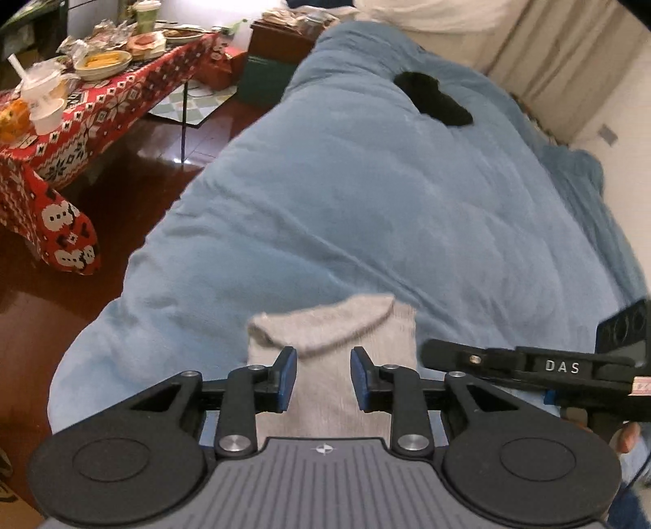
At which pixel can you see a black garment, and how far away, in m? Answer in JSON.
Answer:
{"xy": [435, 99], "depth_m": 0.834}

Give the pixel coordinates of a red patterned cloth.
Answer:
(81,118)

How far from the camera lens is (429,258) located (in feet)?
1.319

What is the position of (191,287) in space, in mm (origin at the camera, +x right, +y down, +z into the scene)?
(-132, 6, 280)

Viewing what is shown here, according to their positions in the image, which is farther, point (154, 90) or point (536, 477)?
point (154, 90)

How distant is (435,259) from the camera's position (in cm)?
40.7

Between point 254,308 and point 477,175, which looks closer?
point 254,308

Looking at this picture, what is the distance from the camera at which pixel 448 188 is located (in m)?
0.540

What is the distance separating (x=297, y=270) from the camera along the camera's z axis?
31.9 cm

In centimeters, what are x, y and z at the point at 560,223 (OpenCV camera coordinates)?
(61.4, -15.1, 60.1)

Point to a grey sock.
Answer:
(333, 326)

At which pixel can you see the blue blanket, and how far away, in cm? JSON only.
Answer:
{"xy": [366, 203], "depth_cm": 41.0}

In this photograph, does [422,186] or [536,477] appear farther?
[422,186]

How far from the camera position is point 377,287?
1.096 ft

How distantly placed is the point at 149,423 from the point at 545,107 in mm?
2053

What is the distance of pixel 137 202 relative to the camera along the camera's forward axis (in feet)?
3.471

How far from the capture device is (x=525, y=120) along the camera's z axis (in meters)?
1.105

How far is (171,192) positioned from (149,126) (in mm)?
538

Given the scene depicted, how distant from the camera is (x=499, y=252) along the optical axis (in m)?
0.485

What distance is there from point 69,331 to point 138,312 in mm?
843

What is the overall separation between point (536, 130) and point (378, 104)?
1.166 meters
